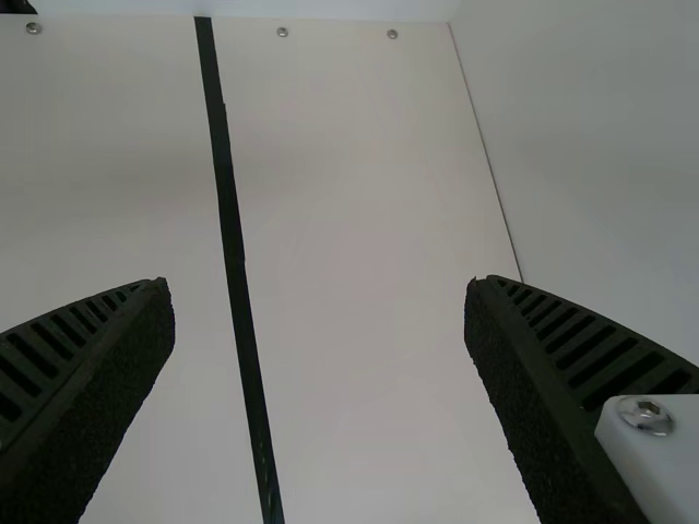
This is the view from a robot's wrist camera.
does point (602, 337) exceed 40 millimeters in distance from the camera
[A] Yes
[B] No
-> [A]
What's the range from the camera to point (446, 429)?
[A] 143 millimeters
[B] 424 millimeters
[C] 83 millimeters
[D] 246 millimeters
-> [B]
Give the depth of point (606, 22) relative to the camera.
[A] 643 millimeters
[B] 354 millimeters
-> [B]
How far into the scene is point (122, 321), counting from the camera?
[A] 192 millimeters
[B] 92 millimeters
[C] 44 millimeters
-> [B]
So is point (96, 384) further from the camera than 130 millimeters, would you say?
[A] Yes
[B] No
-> [B]
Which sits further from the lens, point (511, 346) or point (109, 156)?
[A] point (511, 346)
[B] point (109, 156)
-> [B]
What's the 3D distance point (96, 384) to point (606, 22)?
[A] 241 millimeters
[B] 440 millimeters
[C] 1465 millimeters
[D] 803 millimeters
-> [B]
